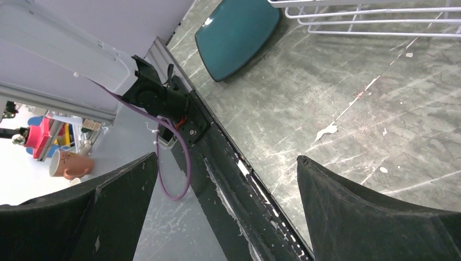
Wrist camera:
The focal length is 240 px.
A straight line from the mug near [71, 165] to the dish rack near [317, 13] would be 77.3 centimetres long.
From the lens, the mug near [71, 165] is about 71.2 centimetres away.
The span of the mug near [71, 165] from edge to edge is 8.0 centimetres.
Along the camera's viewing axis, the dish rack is 37.5 centimetres out.
